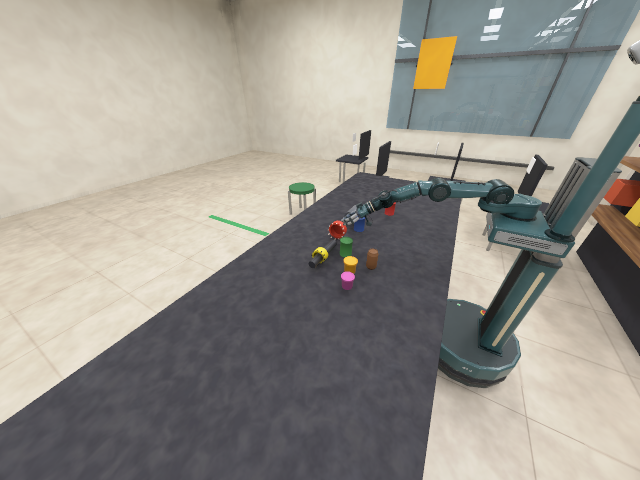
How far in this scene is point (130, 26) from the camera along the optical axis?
4046 mm

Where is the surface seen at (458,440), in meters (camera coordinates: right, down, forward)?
(0.725, 1.049, 1.205)

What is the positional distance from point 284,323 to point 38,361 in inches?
78.47

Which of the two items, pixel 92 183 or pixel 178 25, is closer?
pixel 92 183

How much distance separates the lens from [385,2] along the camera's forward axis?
407.2cm

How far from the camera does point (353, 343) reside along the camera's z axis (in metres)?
0.80

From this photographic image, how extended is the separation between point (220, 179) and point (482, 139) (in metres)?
5.18

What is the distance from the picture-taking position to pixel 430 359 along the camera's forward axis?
75.4cm

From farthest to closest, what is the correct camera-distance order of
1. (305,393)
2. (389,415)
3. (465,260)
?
(465,260) > (305,393) > (389,415)

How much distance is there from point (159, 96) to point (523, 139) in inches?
274.23

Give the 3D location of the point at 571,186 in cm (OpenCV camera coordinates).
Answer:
(98.2, -20.9, 89.9)

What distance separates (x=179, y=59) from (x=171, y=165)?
217.2 centimetres

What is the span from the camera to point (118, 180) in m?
4.47

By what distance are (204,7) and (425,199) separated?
6562 millimetres

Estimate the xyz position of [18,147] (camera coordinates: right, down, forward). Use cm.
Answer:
(-439.0, -134.7, 335.3)

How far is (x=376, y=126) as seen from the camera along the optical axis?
5.11 meters

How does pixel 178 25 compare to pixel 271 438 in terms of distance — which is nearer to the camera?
pixel 271 438

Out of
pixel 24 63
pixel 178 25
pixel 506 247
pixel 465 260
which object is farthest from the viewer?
pixel 178 25

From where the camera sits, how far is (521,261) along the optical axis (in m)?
1.15

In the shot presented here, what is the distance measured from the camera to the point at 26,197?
11.612 feet

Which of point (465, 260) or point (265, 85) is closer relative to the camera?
point (465, 260)

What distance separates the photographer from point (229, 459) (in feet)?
1.81

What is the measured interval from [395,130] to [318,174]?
1902mm
